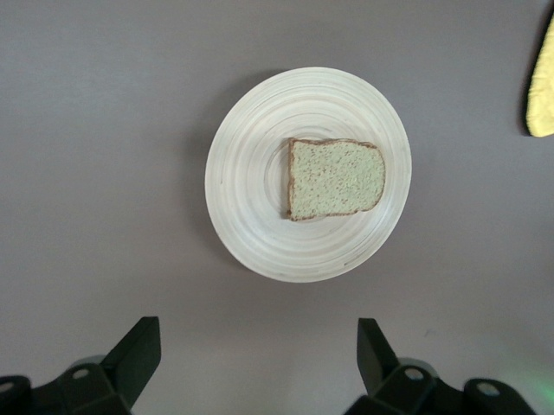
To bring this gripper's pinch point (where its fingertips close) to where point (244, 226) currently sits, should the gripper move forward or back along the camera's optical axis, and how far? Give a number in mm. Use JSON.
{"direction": "forward", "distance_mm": 315}

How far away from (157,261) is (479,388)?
453 millimetres

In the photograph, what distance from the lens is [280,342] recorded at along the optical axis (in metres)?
0.58

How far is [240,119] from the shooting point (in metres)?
0.42

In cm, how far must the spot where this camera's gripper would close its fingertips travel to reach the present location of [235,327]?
40.8

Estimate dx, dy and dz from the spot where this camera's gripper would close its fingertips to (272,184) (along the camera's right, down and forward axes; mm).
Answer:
(-1, -101, 323)

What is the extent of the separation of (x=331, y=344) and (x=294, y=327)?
3.45 inches

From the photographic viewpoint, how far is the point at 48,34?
0.38 metres

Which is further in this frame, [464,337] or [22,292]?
[464,337]

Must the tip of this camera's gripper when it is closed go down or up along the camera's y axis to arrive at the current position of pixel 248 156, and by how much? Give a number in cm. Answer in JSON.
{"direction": "up", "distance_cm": 13.8}

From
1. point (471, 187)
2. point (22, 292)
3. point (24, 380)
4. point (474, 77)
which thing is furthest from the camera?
point (471, 187)

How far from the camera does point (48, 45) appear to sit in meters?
0.38

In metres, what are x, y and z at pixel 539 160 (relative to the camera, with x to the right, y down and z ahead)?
(0.489, -0.096, 0.626)

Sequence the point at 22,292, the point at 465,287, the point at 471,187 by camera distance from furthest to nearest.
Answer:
the point at 465,287, the point at 471,187, the point at 22,292

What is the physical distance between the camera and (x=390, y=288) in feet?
2.01

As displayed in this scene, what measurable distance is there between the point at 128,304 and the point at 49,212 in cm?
16.6

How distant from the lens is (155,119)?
43.2cm

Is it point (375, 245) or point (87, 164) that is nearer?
point (87, 164)

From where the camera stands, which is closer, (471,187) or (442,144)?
(442,144)

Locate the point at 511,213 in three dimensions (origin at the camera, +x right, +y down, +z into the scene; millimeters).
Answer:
(447, 3, 643)

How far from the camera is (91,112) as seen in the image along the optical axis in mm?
410

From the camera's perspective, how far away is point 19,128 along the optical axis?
39.4 cm

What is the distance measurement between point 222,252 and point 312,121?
0.23 m

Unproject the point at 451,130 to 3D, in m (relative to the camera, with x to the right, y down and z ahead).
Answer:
(0.287, -0.136, 0.557)

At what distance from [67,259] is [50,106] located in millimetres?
197

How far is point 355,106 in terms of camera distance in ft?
1.53

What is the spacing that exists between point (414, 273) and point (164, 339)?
446 millimetres
